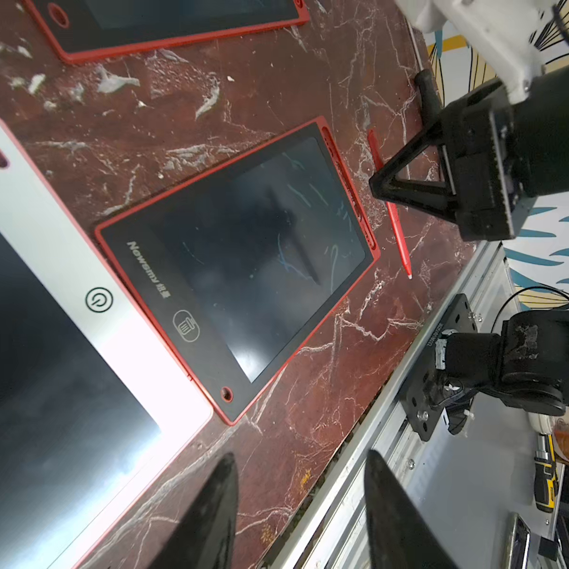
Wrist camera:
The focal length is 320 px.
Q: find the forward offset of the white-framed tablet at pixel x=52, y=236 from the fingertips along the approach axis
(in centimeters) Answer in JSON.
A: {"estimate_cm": 9.1}
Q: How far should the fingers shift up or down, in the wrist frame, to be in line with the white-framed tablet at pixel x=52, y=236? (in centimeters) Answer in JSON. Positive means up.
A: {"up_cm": 3.5}
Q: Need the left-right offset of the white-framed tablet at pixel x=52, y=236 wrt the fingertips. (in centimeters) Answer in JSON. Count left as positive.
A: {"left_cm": 12.5}
